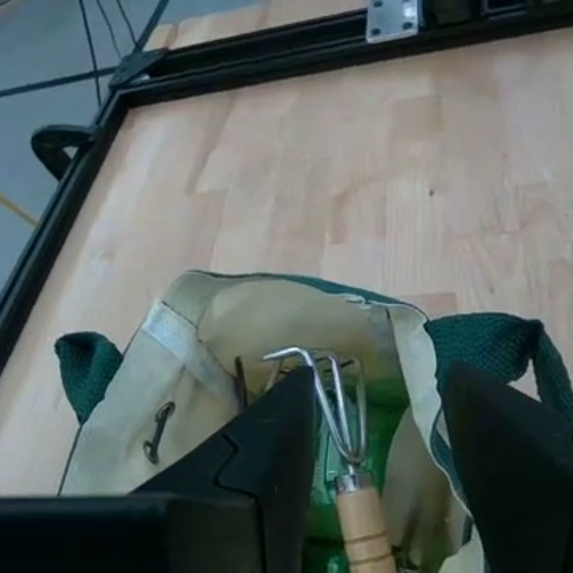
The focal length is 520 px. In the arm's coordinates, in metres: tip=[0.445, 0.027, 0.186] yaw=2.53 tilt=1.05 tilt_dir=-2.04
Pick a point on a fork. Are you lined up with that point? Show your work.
Fork: at (363, 521)
Going straight down, the gripper lands at: (425, 521)
Offset right in the image ≈ -0.021 m
Offset up in the image ≈ -0.001 m
Image right, in the arm's axes = (cos(yaw), sin(yaw)) = (cos(2.53), sin(2.53)) = (-0.819, 0.574)
Image up, in the arm's axes = (-sin(yaw), cos(yaw)) = (-0.574, -0.819)
Move = offset right × image right + offset up × image up = -0.021 × (-0.819, 0.574) + (-0.001) × (-0.574, -0.819) = (0.018, -0.011) m
New position = tip + move = (0.445, 0.027) + (0.018, -0.011) = (0.463, 0.016) m
Distance to move = √(0.018² + (-0.011)²) = 0.021 m
Lined up (within 0.02 m)? 0.021 ≥ 0.02, so no
